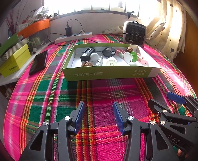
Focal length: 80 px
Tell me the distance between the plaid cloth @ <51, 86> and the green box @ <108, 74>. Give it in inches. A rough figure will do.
Roughly 5 in.
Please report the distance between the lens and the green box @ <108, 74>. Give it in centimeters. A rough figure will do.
About 15 cm.
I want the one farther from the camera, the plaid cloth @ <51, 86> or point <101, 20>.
I think point <101, 20>.
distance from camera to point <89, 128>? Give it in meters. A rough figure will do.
It's about 0.10 m away.
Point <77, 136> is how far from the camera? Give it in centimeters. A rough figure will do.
I'd estimate 9 cm.
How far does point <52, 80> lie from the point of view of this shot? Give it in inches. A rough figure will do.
I'd say 7 in.
